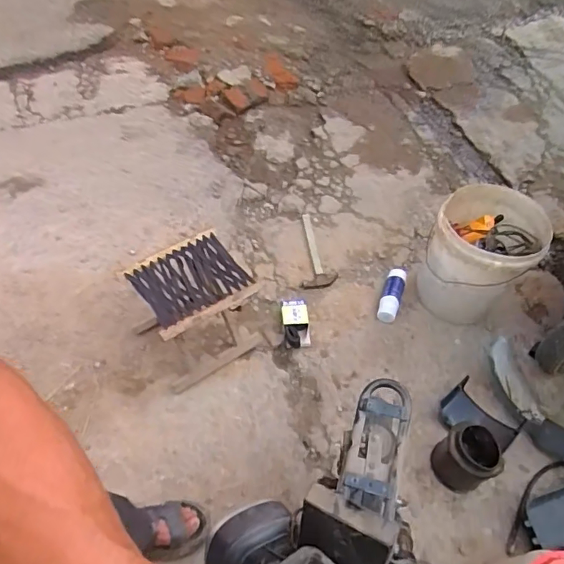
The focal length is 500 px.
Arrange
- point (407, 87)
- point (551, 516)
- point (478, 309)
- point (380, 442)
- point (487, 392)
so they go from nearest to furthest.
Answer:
point (380, 442) → point (551, 516) → point (487, 392) → point (478, 309) → point (407, 87)

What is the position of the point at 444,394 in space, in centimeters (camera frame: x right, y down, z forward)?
(46.9, 32.5, 144.3)

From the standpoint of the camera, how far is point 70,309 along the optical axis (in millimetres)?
1588

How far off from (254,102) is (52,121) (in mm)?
923

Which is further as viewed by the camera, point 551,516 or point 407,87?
point 407,87

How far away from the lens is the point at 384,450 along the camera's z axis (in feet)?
2.431

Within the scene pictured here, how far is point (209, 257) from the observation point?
1337 millimetres

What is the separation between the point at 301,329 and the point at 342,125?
3.696 ft

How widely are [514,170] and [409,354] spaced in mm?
1061

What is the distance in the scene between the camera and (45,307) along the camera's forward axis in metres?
1.606

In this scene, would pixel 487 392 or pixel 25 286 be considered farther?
pixel 25 286

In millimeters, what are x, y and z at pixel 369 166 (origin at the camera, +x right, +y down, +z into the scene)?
(354, -469, 2037)

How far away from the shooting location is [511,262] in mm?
1324

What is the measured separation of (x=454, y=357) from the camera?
1.512 metres

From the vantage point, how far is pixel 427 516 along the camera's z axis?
1.261 meters

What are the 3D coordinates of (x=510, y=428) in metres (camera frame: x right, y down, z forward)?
(0.629, 0.402, 1.375)

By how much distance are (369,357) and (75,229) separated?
1.161 metres

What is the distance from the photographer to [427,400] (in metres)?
1.444

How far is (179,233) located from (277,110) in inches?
33.29

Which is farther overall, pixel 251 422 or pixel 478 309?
pixel 478 309

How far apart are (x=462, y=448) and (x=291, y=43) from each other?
7.107 feet

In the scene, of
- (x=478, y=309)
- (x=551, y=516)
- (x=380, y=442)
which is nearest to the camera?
(x=380, y=442)

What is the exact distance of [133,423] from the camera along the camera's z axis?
1.334 meters
